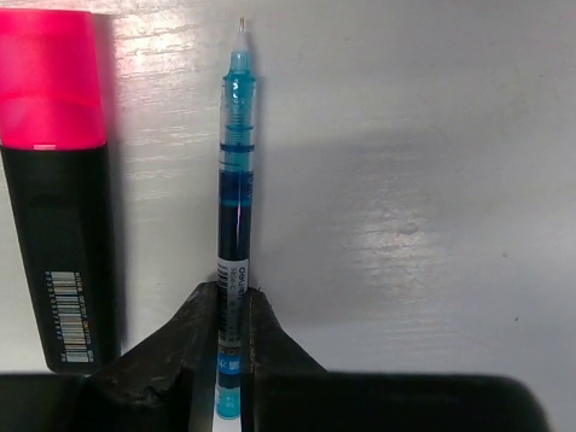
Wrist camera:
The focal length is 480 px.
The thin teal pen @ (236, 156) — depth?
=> approximately 12.9 centimetres
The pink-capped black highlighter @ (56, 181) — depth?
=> approximately 11.7 centimetres
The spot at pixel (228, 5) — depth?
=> approximately 12.3 centimetres
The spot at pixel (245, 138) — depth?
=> approximately 12.9 centimetres
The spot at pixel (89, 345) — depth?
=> approximately 13.7 centimetres
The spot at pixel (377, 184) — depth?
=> approximately 14.2 centimetres
